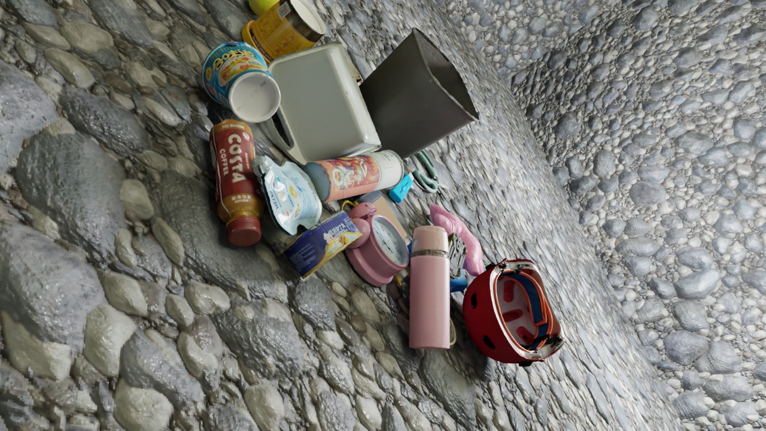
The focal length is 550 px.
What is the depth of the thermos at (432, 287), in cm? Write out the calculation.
Opposite edges: (429, 225), (429, 348)
True span parallel to the image plane ≈ 20.4 cm
Span in the image = 348 - 225 = 123 px
Depth = focal length · true span / span in the image = 550 · 20.4 / 123 = 91.2 cm
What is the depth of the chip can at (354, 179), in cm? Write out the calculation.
Opposite edges: (311, 181), (403, 165)
True span parallel to the image plane ≈ 15.8 cm
Span in the image = √((403 - 311)² + (181 - 165)²) = 93 px
Depth = focal length · true span / span in the image = 550 · 15.8 / 93 = 93.4 cm
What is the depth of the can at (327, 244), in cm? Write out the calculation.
Opposite edges: (292, 264), (351, 220)
True span parallel to the image plane ≈ 10.5 cm
Span in the image = √((351 - 292)² + (264 - 220)²) = 74 px
Depth = focal length · true span / span in the image = 550 · 10.5 / 74 = 78.0 cm
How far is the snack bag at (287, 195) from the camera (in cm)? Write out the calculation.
Opposite edges: (258, 155), (294, 235)
True span parallel to the image plane ≈ 12.0 cm
Span in the image = √((294 - 258)² + (235 - 155)²) = 88 px
Depth = focal length · true span / span in the image = 550 · 12.0 / 88 = 75.0 cm
